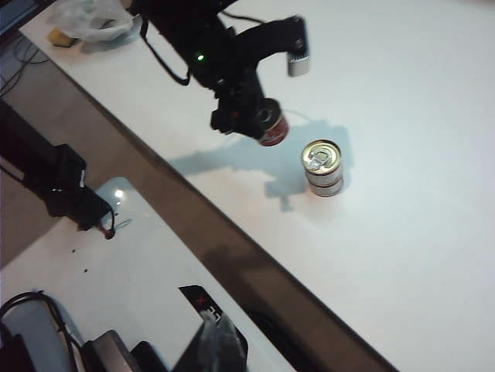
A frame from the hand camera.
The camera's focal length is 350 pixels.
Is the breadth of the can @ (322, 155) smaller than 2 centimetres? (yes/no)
no
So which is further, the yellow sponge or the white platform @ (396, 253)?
the yellow sponge
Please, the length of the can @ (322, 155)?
roughly 8.3 centimetres
